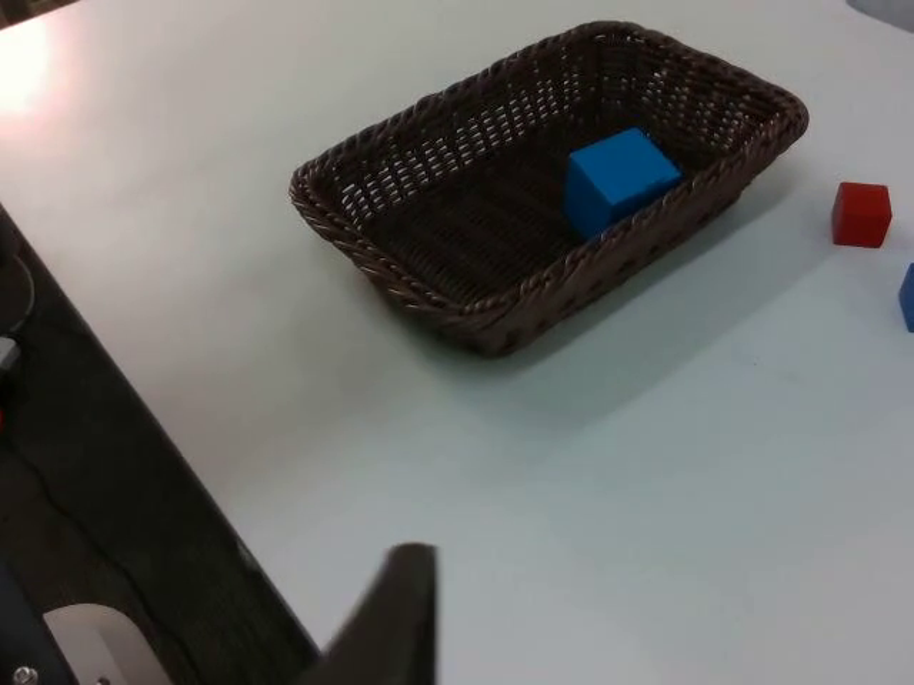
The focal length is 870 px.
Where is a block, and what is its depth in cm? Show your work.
Pixel: (619, 176)
Edge pixels: (564, 209), (657, 148)
Apparent size = √((657 - 564)² + (209 - 148)²) = 111 px
Actual size ≈ 6.8 cm
Depth = focal length · actual size / apparent size = 870 · 6.8 / 111 = 53.3 cm
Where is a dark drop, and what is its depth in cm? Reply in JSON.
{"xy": [99, 473], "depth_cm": 144.9}
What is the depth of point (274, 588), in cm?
42.3
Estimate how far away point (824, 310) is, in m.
0.526
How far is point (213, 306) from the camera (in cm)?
55.5
